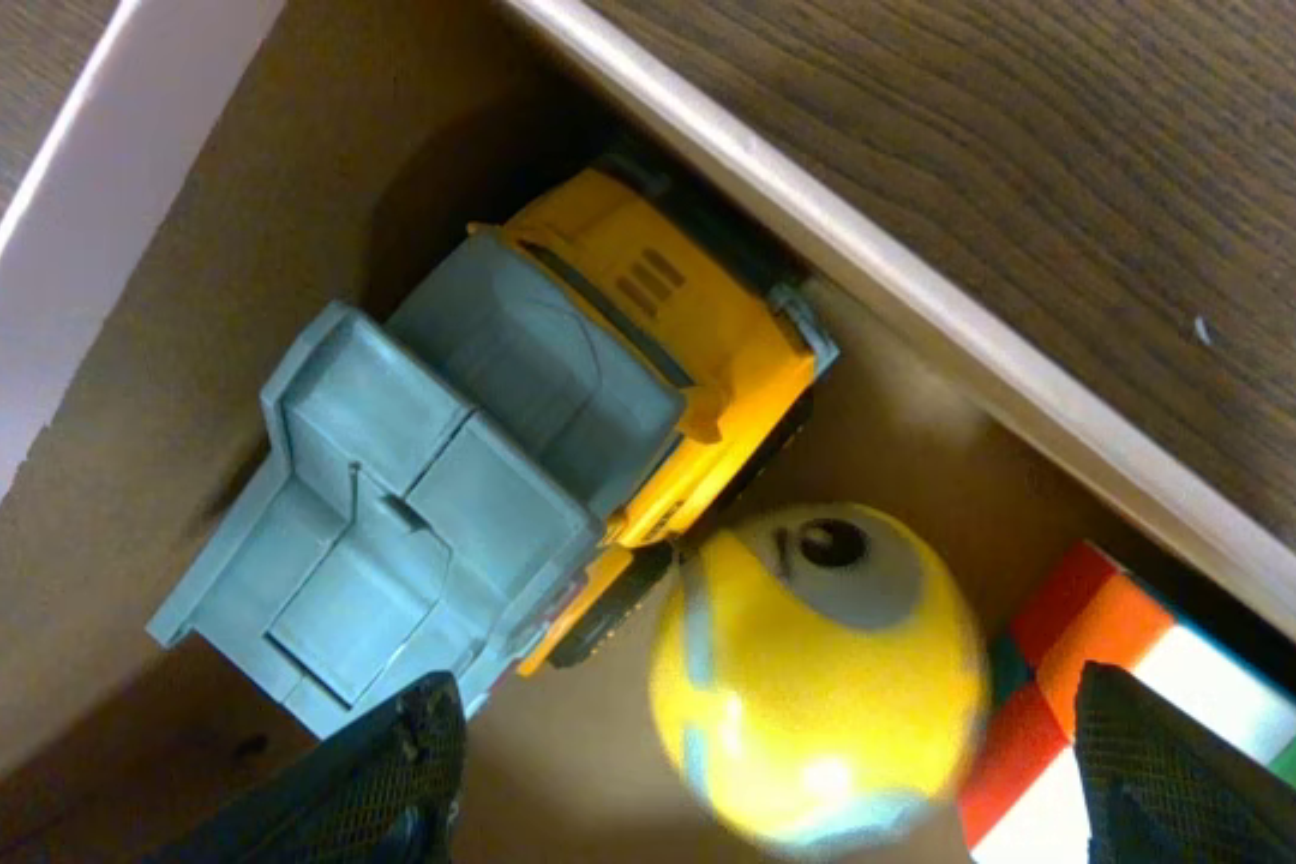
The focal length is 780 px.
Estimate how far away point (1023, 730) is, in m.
0.13
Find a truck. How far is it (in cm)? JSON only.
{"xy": [512, 433], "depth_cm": 10.4}
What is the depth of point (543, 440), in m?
0.10
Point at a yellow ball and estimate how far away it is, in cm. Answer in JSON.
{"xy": [817, 668], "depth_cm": 11.7}
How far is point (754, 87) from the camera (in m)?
0.17
